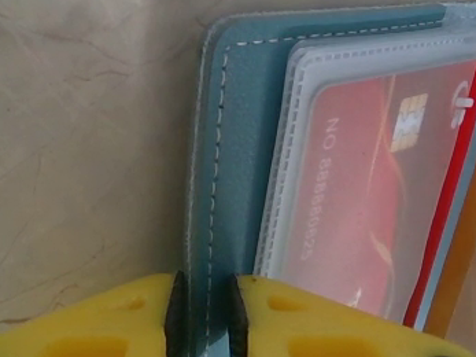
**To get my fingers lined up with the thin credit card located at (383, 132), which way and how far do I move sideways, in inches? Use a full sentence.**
The horizontal offset in the image from the tool tip to the thin credit card located at (383, 132) is 1.2 inches to the right.

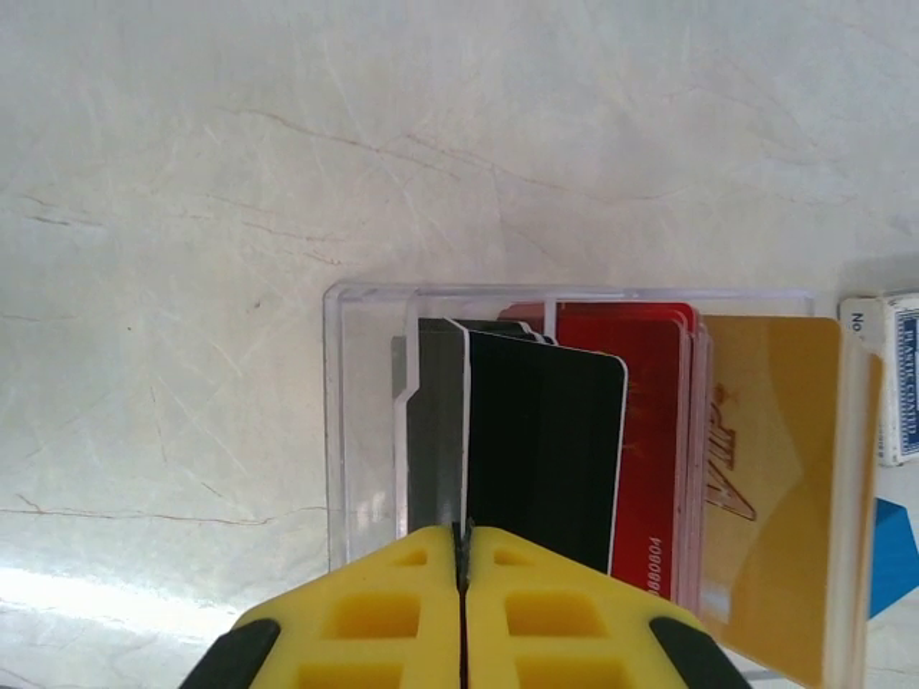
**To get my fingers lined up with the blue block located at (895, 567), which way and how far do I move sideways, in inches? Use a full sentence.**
The horizontal offset in the image from the tool tip to the blue block located at (895, 567) is 6.2 inches to the right.

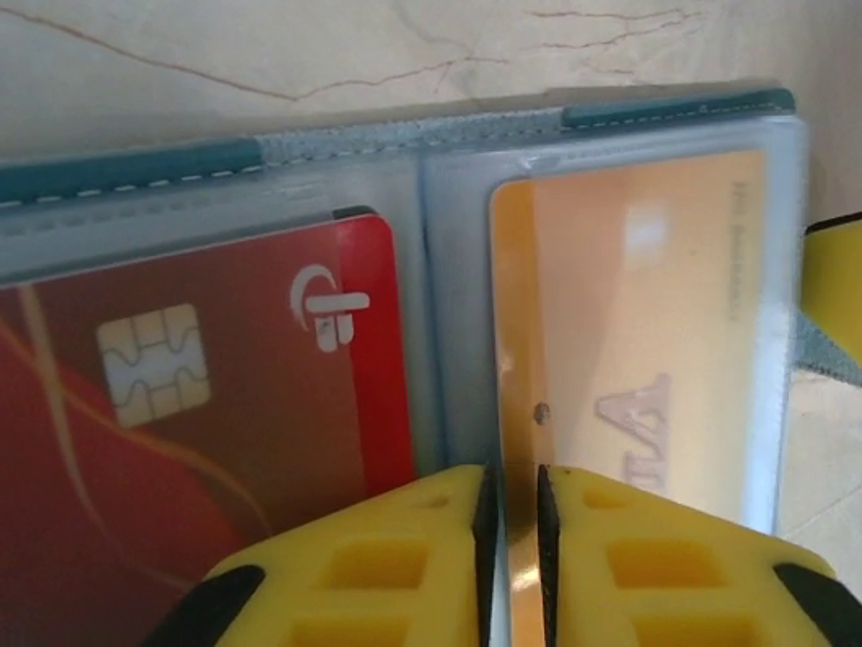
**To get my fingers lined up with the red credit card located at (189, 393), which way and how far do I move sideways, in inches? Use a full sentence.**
The horizontal offset in the image from the tool tip to the red credit card located at (189, 393) is 1.3 inches to the left.

